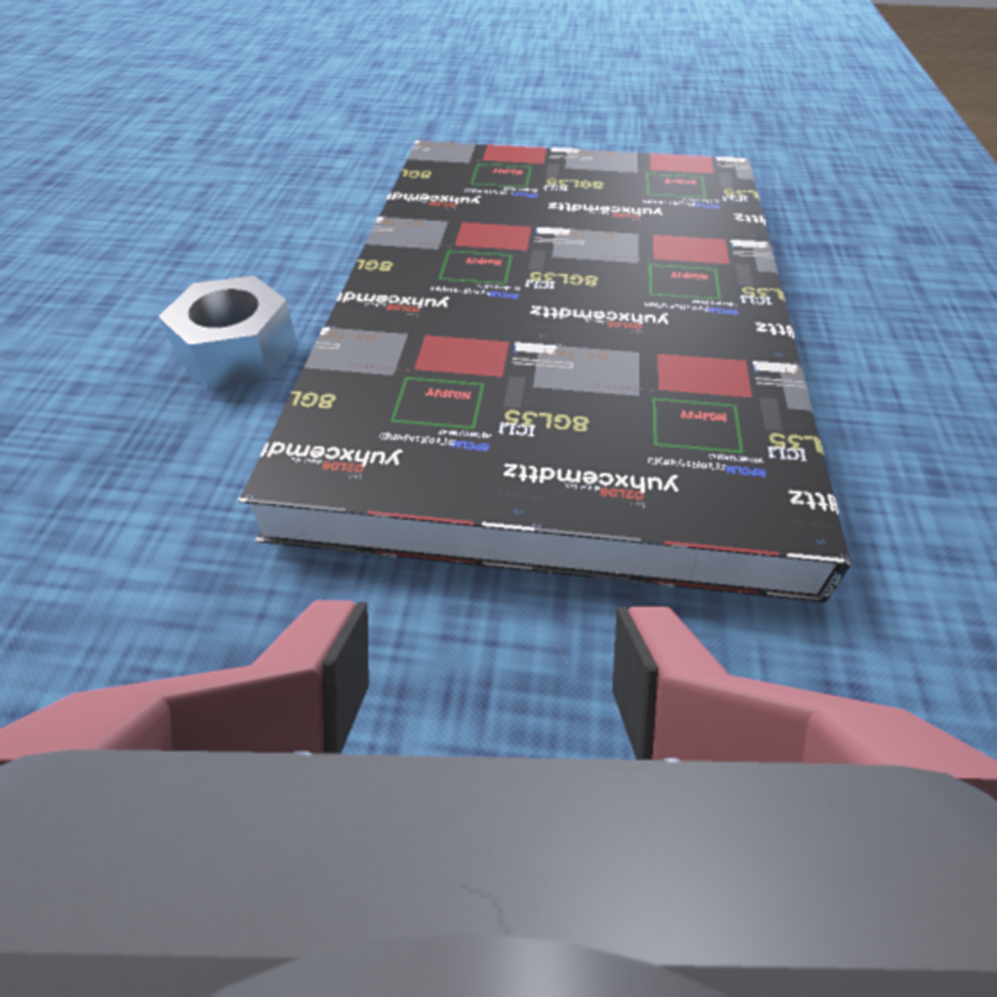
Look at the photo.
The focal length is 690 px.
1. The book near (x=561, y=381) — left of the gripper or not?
Nope.
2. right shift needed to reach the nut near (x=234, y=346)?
Nope.
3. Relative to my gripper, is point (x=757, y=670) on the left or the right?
right
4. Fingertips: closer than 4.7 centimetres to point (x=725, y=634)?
Nope.
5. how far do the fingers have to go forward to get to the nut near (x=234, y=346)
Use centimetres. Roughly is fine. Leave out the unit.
13
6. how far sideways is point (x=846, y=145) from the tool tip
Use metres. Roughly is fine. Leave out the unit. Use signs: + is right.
0.20
